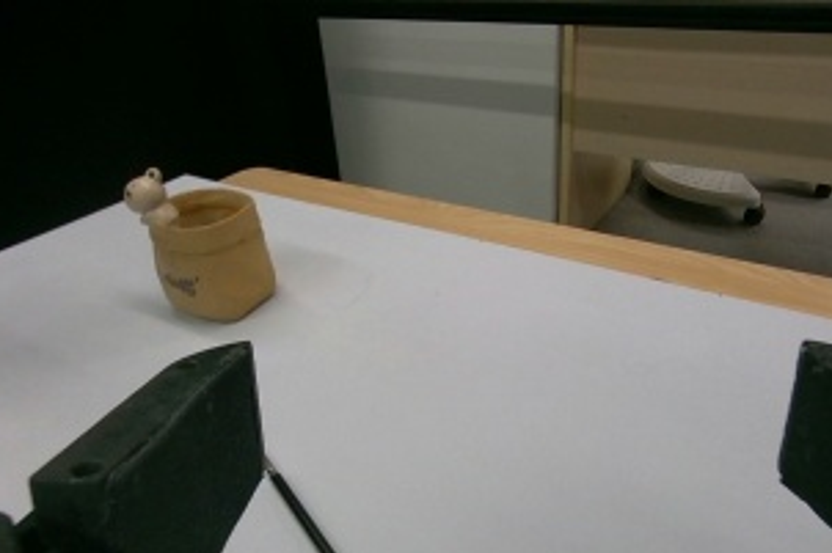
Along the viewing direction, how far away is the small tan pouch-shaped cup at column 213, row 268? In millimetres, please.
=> 412 millimetres
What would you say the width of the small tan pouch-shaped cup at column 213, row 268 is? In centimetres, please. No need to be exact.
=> 8 centimetres
